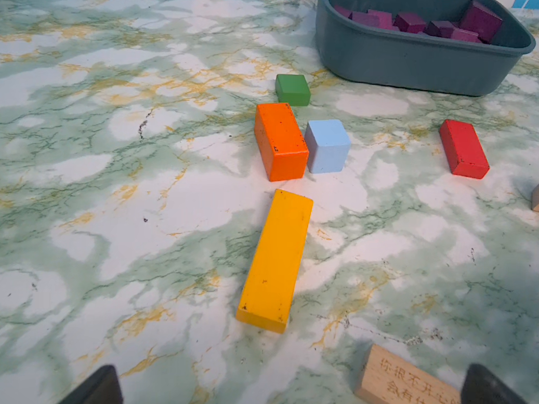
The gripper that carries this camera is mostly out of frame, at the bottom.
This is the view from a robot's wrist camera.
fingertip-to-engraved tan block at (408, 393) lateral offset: 0.066 m to the right
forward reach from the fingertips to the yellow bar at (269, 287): 0.101 m
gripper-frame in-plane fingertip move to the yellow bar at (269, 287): 0.009 m to the left, 0.060 m down
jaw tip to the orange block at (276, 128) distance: 0.211 m
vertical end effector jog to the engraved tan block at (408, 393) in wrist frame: 0.090 m down
